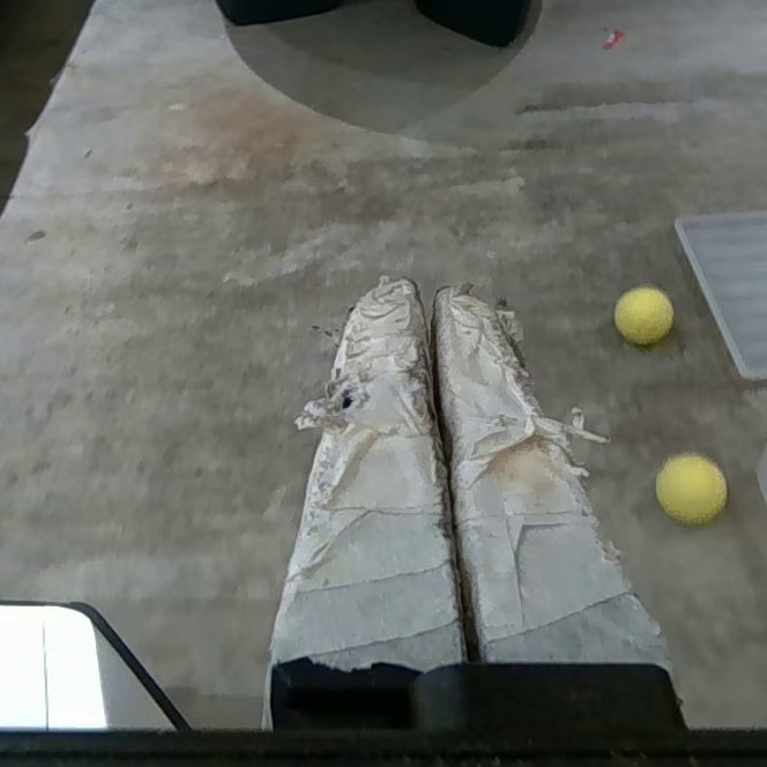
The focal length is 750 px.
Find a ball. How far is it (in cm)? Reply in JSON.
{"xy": [690, 479], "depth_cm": 72.7}
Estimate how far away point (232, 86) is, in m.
1.270
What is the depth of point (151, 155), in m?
1.162
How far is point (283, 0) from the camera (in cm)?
139.1
